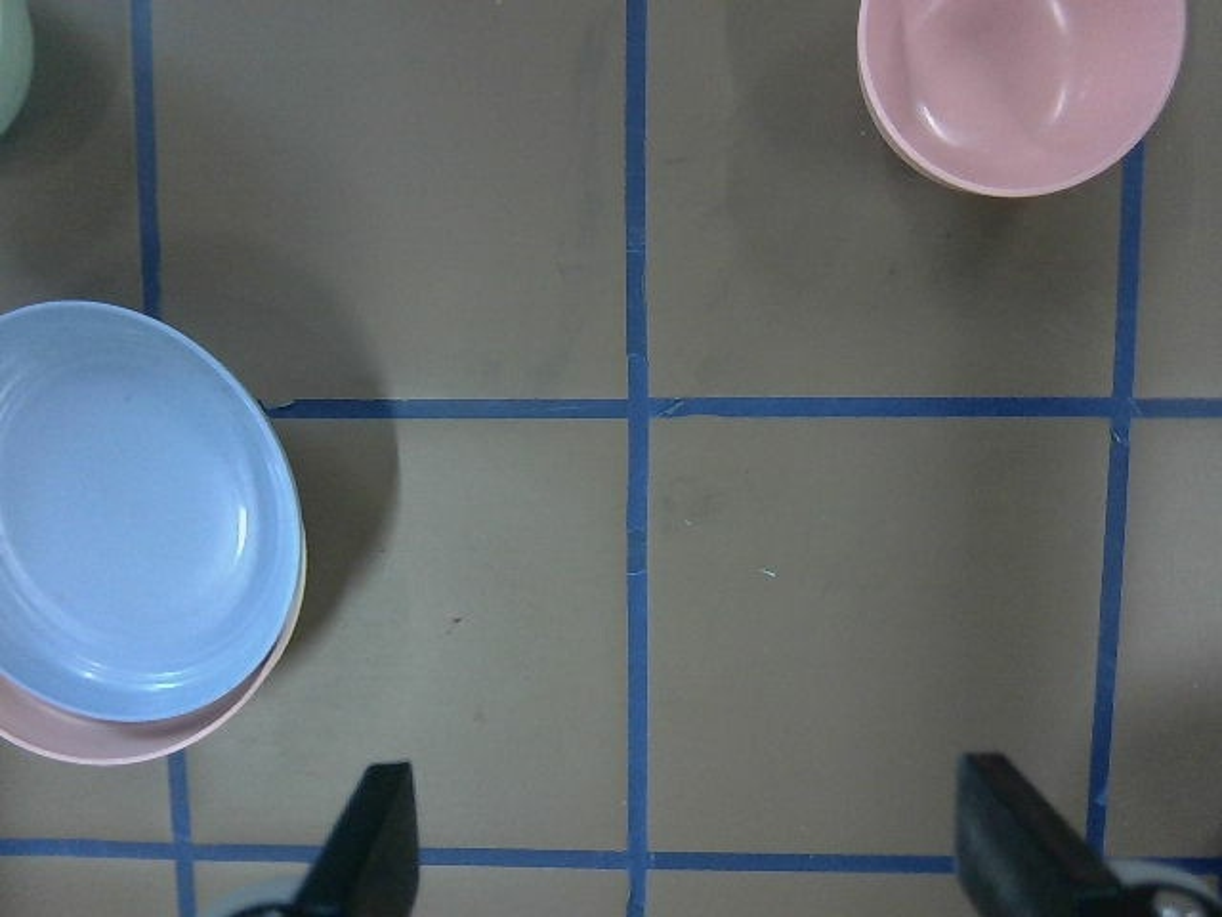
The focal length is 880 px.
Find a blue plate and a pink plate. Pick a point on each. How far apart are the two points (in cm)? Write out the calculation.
Blue plate: at (149, 514), depth: about 44.2 cm
Pink plate: at (999, 96), depth: about 41.8 cm
Difference across the image: about 46.2 cm
Depth difference = 44.2 - 41.8 = 2.4 cm
Straight-line distance = sqrt(difference across the image^2 + depth difference^2) = sqrt(46.2^2 + 2.4^2) = 46.3 cm
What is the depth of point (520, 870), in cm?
47.4
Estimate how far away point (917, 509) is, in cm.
44.4
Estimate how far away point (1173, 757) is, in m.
0.455
